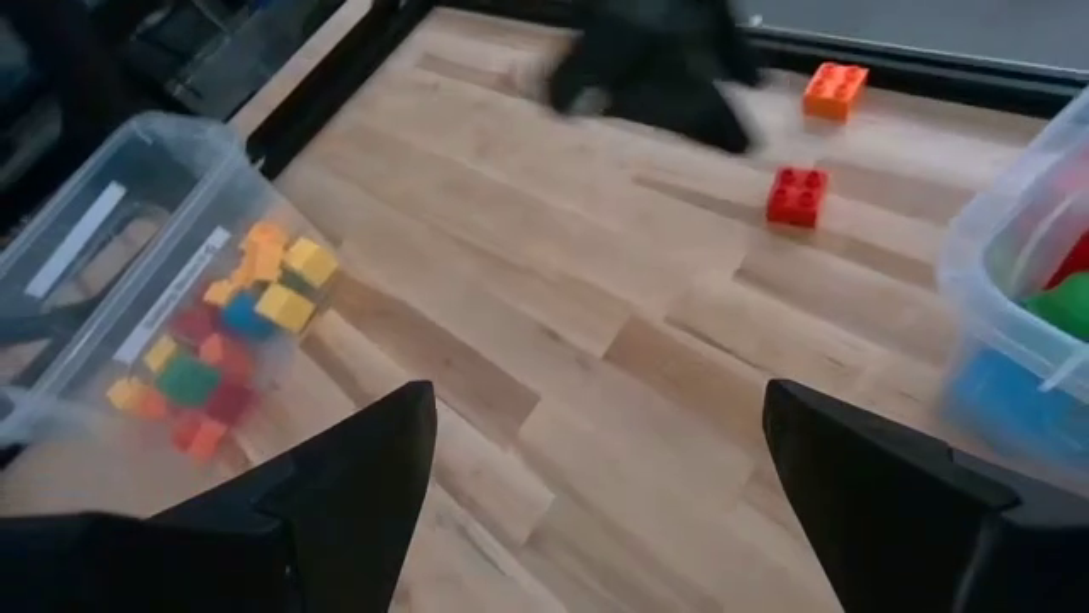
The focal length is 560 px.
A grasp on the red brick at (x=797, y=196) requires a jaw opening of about 0.03 meters.
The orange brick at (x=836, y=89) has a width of 0.03 meters.
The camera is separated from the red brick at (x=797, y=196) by 0.36 meters.
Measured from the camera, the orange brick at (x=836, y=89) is 0.38 meters away.
